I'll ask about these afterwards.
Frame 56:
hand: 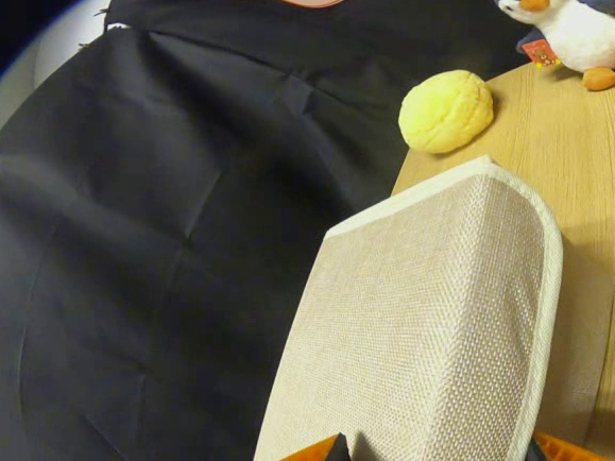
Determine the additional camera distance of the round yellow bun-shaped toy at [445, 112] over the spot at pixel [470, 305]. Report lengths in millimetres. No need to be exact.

342 mm

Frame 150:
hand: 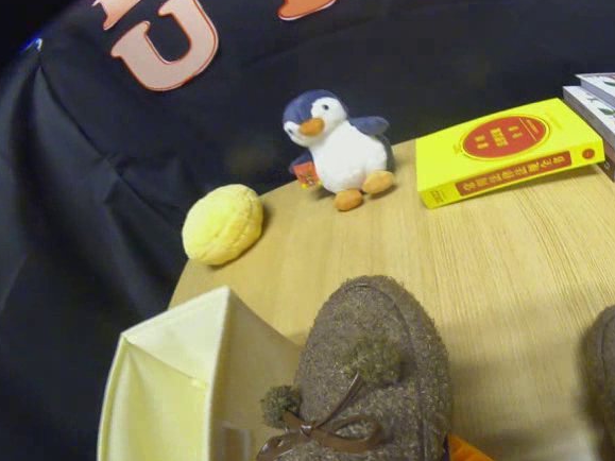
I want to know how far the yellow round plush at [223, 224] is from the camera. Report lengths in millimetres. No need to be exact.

603 mm

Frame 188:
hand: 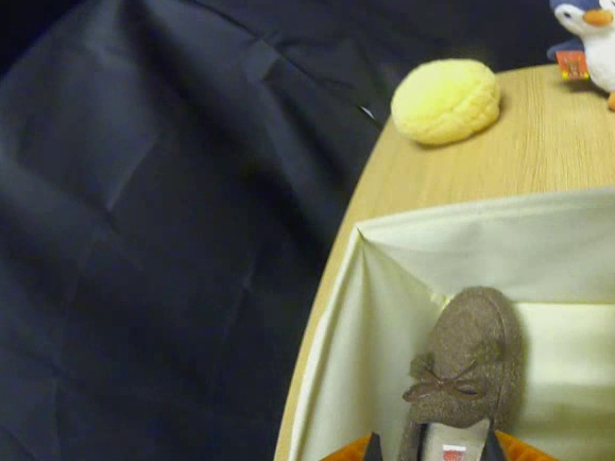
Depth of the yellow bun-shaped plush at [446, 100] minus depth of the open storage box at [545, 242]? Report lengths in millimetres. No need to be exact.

247 mm

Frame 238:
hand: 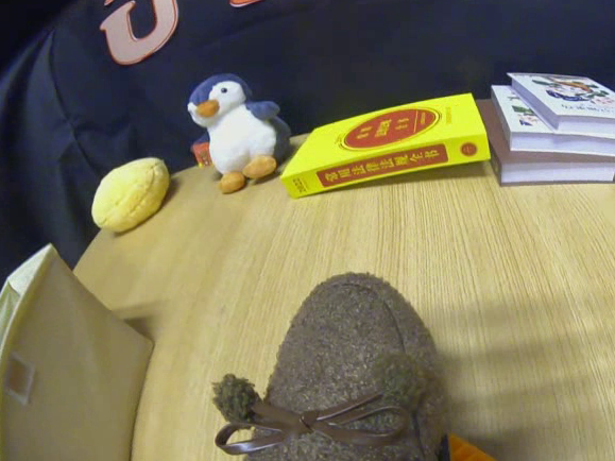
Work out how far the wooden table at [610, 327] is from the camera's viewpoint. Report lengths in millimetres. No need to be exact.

177 mm

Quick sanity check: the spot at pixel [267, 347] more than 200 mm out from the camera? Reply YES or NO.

YES

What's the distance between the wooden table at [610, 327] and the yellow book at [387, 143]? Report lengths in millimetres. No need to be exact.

328 mm

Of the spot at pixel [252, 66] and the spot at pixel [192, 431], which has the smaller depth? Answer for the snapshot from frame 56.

The spot at pixel [192, 431]

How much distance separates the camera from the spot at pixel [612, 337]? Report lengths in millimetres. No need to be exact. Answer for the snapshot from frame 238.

170 mm

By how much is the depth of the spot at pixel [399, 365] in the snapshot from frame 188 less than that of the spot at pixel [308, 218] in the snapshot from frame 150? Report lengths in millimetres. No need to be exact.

366 mm

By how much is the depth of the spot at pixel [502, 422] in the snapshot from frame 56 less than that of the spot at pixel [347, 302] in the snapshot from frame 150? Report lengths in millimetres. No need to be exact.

70 mm

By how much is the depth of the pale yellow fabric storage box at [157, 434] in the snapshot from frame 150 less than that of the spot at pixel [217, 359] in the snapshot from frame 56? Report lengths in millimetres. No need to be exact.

477 mm

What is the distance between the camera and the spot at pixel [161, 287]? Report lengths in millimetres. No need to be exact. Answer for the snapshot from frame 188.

678 mm

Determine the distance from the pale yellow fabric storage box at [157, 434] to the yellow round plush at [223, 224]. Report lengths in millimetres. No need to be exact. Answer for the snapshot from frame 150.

394 mm

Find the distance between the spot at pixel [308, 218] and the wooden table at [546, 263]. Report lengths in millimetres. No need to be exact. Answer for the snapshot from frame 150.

394 mm

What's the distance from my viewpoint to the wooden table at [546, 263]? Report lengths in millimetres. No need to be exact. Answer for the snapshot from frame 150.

305 mm

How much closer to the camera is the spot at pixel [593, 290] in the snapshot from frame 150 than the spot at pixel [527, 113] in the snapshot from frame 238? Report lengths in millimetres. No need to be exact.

114 mm

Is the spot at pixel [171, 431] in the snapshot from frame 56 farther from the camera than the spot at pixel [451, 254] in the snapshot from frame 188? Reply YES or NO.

YES

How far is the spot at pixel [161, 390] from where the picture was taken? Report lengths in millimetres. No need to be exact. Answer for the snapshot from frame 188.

625 mm

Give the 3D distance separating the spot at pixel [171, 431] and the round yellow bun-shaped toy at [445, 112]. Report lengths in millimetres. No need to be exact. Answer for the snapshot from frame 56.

946 mm

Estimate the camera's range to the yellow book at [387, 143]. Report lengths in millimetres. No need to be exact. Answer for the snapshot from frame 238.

402 mm

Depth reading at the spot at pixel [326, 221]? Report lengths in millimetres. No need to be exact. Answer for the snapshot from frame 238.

403 mm

